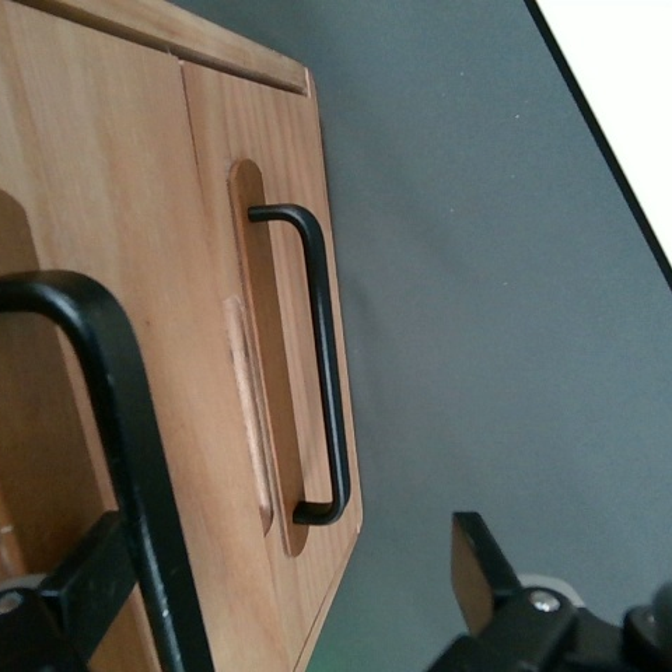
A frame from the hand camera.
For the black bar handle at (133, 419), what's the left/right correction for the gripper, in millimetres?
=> That's 30 mm to the left.
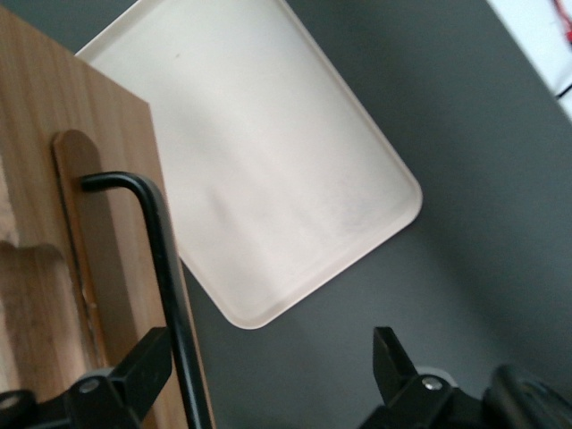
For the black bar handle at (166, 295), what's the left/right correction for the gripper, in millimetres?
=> That's 46 mm to the left.
